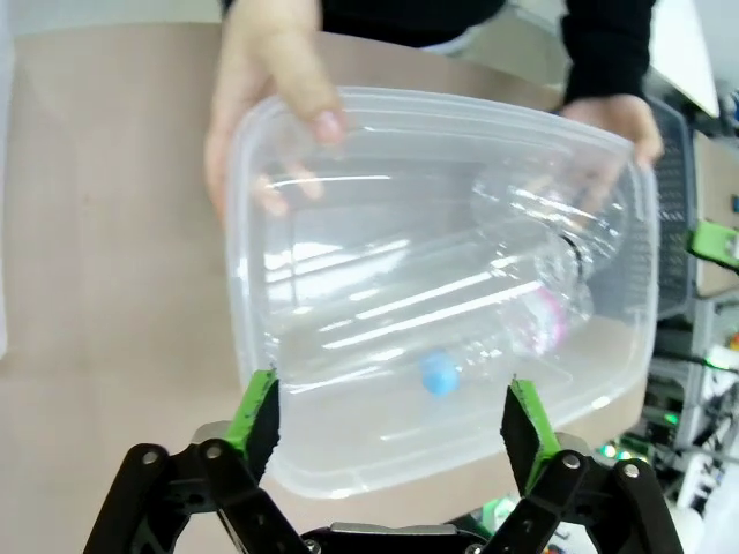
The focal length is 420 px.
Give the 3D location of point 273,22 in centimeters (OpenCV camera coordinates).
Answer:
(-5.5, -14.8, 20.2)

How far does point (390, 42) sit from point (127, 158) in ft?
1.07

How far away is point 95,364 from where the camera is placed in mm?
316

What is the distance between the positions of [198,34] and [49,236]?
233 mm

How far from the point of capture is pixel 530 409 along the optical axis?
0.12 m

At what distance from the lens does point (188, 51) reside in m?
0.33

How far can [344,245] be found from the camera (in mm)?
385

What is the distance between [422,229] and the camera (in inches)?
15.92

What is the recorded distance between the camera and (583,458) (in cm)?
9.2

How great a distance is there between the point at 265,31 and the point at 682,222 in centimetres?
71.6

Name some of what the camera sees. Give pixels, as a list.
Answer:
- blue cap (438,375)

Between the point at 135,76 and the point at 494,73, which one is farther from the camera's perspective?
the point at 494,73

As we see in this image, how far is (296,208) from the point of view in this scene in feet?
1.21

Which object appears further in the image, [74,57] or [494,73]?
[494,73]

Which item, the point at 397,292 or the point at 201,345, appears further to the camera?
the point at 397,292

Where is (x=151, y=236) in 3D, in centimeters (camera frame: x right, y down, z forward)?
(-19.1, -4.1, 33.3)

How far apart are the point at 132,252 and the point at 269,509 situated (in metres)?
0.32

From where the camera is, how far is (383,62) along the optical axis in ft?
1.34
